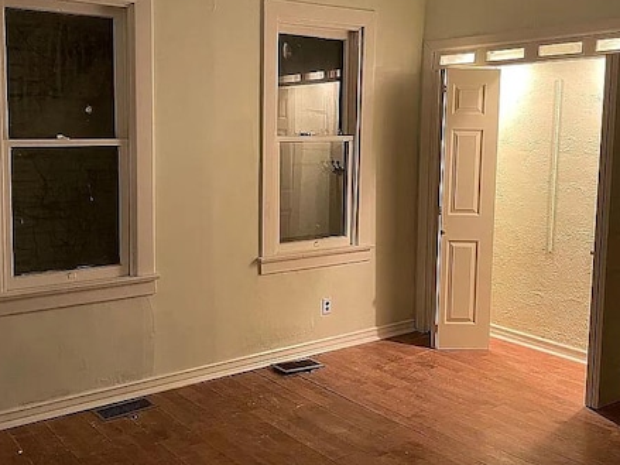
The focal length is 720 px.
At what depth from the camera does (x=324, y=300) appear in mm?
4985

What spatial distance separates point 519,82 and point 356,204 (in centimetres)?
147

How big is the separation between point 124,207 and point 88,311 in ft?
2.02

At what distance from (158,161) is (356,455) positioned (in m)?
1.90

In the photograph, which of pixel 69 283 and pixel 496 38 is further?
pixel 496 38

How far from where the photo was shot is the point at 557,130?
4989mm

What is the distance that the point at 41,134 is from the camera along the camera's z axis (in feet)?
12.2

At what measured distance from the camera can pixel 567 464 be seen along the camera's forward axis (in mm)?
3492

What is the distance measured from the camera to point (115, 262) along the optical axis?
409cm

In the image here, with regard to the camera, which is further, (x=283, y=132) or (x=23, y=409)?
(x=283, y=132)

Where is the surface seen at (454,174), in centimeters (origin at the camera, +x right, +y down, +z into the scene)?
(99, -40, 497)

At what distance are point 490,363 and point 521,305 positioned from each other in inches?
26.2

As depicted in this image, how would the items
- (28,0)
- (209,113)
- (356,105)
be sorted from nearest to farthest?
(28,0), (209,113), (356,105)

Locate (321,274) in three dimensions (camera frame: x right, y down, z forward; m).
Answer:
(0.08, 0.29, 4.95)

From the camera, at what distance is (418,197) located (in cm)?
542

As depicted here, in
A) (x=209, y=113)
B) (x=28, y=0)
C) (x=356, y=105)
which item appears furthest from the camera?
(x=356, y=105)

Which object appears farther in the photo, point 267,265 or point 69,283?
point 267,265

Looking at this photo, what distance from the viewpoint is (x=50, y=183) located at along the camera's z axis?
3.79 metres

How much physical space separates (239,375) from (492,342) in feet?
6.48

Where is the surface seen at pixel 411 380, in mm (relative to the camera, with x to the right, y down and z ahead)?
(626, 916, 4528)

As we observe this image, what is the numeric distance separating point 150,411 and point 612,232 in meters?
2.73

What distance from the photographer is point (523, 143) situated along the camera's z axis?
17.1 ft

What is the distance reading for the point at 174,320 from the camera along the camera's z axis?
4247mm
